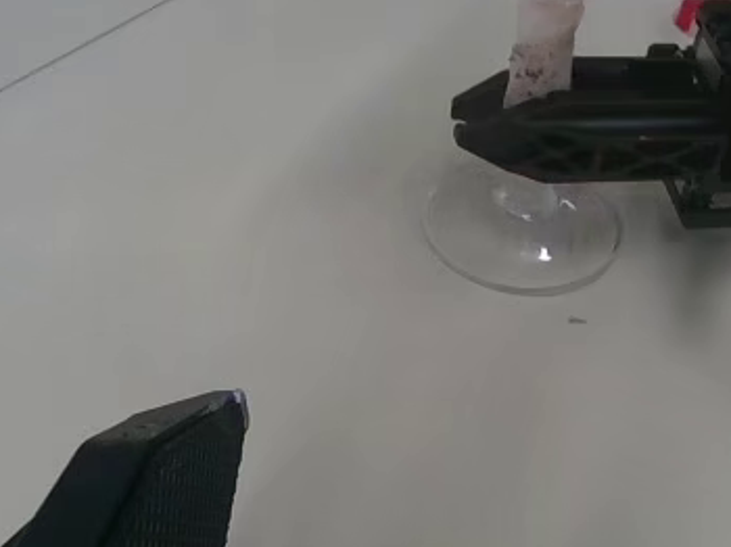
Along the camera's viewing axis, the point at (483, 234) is 10.8 in out.
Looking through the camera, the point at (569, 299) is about 10.0 in away.
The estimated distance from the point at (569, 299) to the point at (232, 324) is 4.0 in.
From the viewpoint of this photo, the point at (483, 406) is 8.7 in away.
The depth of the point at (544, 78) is 9.0 in.
